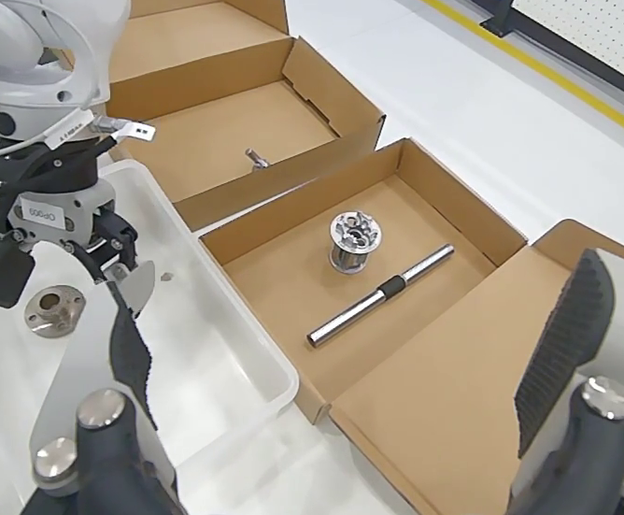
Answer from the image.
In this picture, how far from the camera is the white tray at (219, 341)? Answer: 0.466 m.
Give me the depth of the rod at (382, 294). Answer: 0.500 m.
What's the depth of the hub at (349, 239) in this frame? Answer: 0.513 m.
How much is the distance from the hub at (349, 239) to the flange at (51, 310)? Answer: 0.300 m.
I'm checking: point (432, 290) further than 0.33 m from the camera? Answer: Yes.
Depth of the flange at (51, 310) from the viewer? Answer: 0.458 m.
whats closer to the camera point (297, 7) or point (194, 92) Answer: Point (194, 92).
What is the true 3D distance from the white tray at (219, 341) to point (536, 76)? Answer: 1.683 m.
